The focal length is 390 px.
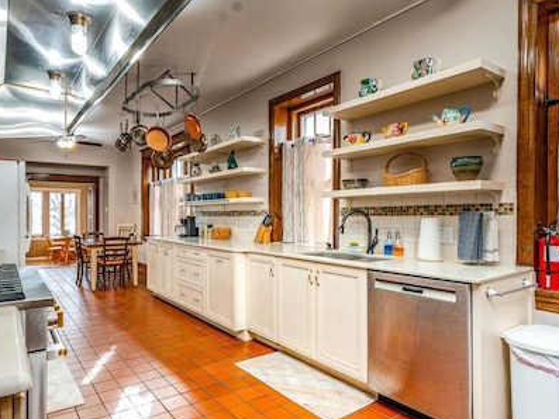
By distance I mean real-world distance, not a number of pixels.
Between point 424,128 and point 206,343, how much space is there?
2.47 m

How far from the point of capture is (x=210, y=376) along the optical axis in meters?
2.70

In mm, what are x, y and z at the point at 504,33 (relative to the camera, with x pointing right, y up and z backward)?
(1333, 1063, -2589)

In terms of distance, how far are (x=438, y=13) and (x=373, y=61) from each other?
541mm

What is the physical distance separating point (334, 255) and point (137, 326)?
7.01 feet

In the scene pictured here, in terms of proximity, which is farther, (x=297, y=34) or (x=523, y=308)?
(x=297, y=34)

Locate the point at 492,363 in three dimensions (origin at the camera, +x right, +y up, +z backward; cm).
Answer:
(104, -77, -208)

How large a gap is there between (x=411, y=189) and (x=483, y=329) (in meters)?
1.02

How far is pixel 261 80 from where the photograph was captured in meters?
4.33

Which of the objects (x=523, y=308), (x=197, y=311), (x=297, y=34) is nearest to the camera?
(x=523, y=308)

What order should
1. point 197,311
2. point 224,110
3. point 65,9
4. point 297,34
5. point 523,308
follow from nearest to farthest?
point 65,9 < point 523,308 < point 297,34 < point 197,311 < point 224,110

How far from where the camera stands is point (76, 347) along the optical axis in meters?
3.14

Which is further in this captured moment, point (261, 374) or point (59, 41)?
point (261, 374)

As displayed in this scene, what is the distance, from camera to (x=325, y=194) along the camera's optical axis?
3.32 meters

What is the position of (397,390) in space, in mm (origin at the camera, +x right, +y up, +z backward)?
(657, -1037, -2309)

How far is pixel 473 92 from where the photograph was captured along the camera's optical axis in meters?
2.74

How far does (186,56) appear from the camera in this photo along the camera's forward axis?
357 centimetres

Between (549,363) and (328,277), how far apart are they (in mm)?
1211

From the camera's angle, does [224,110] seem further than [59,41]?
Yes

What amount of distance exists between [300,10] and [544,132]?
1755 mm

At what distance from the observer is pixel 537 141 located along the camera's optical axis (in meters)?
2.47

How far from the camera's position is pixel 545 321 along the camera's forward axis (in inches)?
92.7

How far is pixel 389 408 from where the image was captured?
241 centimetres
